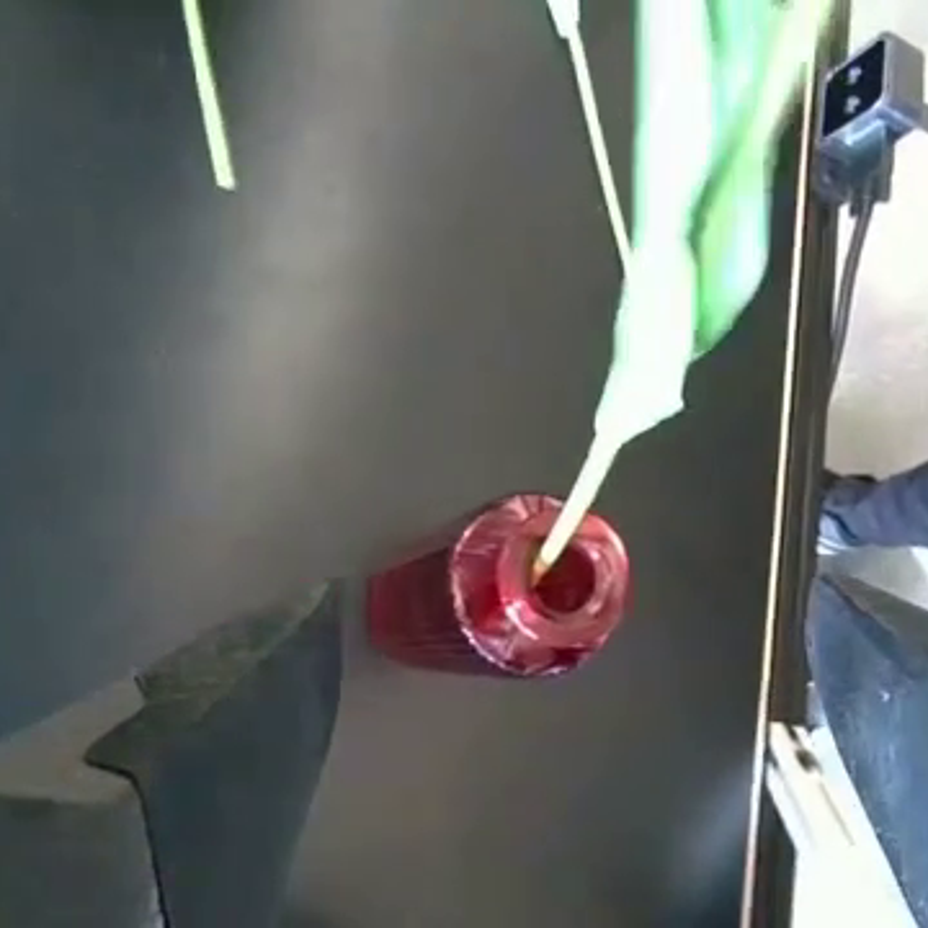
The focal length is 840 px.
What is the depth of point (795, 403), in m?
0.42
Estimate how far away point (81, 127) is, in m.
0.32
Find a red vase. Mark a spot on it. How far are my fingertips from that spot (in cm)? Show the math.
Where the fingertips would meet: pixel (588, 617), depth ≈ 11.0 cm
Red vase: pixel (462, 617), depth ≈ 22.0 cm
Ahead = object depth - fingertip depth = 22.0 - 11.0 = 11.0 cm
Right of the fingertips ≈ -2.3 cm
Down from the fingertips ≈ 1.9 cm
Distance = √(ahead² + right² + down²) = √(11.0² + (-2.3)² + 1.9²) = 11.4 cm
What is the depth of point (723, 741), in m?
0.37
